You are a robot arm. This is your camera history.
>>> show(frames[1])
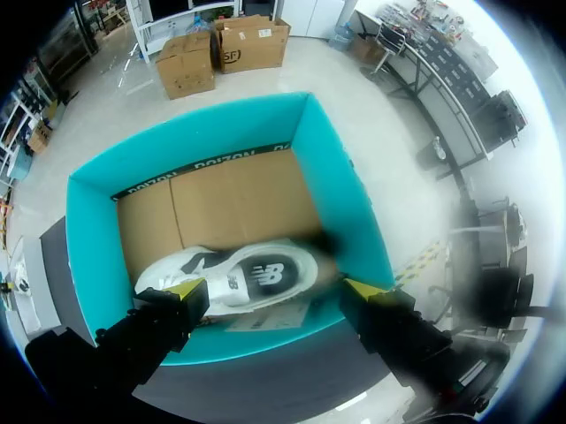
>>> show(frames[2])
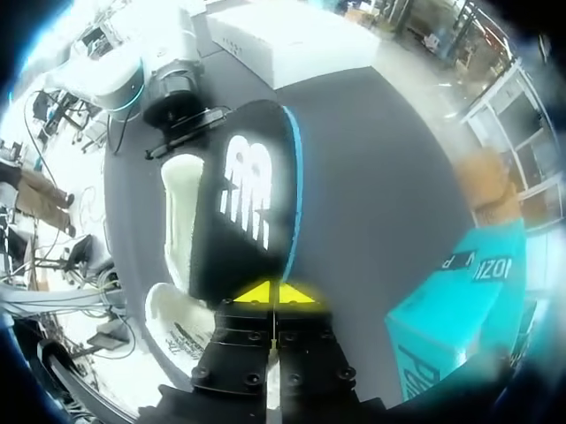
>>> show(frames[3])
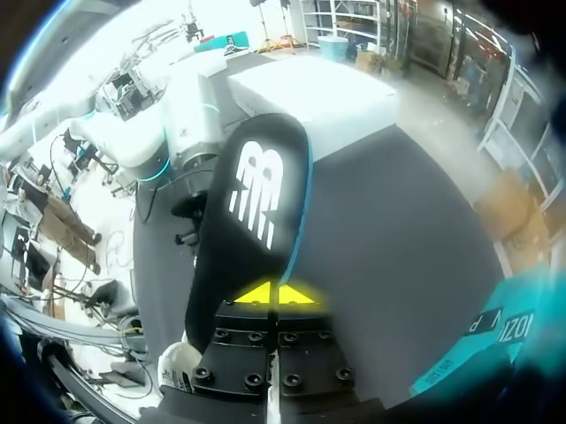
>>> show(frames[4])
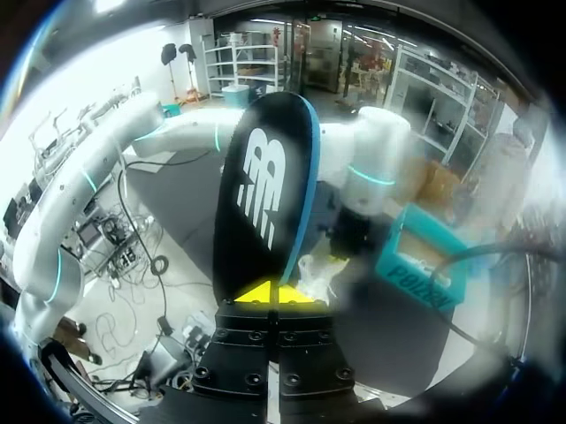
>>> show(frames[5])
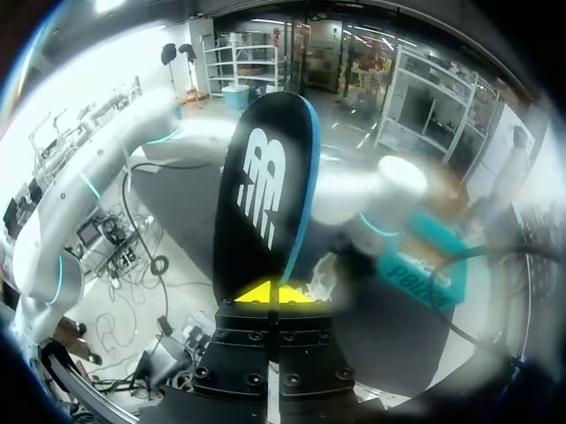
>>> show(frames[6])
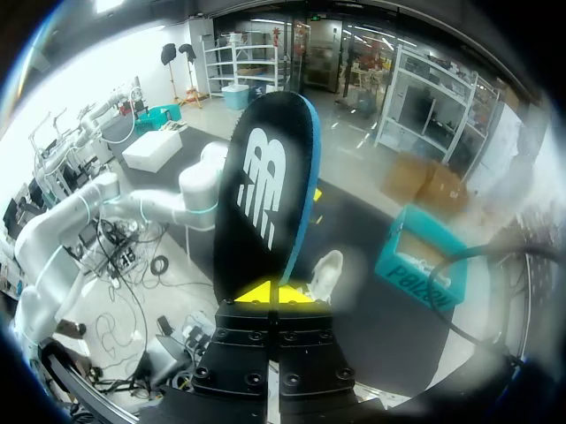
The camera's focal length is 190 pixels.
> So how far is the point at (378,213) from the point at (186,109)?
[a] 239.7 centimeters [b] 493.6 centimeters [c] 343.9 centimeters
[b] 493.6 centimeters
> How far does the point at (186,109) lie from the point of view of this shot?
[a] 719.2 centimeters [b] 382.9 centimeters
[b] 382.9 centimeters
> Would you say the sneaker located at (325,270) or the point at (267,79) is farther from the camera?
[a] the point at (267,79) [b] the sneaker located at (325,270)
[a] the point at (267,79)
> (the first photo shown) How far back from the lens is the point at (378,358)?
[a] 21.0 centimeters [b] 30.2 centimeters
[b] 30.2 centimeters
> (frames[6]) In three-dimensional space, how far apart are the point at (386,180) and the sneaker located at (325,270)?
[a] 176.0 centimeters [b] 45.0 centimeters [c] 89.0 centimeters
[a] 176.0 centimeters
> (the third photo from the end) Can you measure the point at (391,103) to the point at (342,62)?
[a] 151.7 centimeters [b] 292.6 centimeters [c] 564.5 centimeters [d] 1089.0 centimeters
[b] 292.6 centimeters
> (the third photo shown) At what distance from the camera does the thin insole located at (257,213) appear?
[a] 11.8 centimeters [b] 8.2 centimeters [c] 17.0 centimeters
[a] 11.8 centimeters
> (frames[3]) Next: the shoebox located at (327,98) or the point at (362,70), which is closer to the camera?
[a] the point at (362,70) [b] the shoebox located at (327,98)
[b] the shoebox located at (327,98)
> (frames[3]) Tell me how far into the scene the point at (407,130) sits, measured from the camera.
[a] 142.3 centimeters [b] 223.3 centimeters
[a] 142.3 centimeters
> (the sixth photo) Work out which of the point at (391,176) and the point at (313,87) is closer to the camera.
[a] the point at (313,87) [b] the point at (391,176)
[b] the point at (391,176)
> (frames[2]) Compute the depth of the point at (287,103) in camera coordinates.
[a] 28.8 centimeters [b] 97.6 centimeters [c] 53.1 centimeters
[a] 28.8 centimeters
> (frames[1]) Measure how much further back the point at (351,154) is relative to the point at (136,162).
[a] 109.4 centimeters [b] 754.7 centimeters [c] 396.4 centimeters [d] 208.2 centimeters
[a] 109.4 centimeters
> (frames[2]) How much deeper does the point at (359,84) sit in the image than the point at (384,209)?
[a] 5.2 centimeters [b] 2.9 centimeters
[a] 5.2 centimeters
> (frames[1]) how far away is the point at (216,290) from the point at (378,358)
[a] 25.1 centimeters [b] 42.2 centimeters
[b] 42.2 centimeters
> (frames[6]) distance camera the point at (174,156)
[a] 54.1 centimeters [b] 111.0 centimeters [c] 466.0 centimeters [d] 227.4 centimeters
[b] 111.0 centimeters
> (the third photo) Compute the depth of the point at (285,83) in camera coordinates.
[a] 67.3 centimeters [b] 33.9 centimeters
[b] 33.9 centimeters
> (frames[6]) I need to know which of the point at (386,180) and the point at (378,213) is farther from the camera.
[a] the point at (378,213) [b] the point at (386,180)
[b] the point at (386,180)
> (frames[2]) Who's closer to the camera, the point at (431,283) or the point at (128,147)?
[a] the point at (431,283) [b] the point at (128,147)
[a] the point at (431,283)
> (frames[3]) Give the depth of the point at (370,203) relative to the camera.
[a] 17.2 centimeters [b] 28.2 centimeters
[b] 28.2 centimeters
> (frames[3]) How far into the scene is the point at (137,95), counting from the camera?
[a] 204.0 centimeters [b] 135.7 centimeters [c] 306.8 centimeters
[a] 204.0 centimeters
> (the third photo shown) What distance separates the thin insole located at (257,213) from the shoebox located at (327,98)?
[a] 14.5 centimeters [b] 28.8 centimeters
[b] 28.8 centimeters
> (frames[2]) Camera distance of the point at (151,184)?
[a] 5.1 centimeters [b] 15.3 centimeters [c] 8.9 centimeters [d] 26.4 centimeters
[d] 26.4 centimeters
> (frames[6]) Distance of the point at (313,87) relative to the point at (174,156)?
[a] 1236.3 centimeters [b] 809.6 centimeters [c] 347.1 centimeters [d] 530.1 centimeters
[d] 530.1 centimeters
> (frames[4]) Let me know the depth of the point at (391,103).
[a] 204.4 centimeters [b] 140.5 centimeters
[a] 204.4 centimeters
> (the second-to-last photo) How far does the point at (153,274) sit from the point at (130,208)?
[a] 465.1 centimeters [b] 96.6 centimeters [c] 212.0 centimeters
[b] 96.6 centimeters
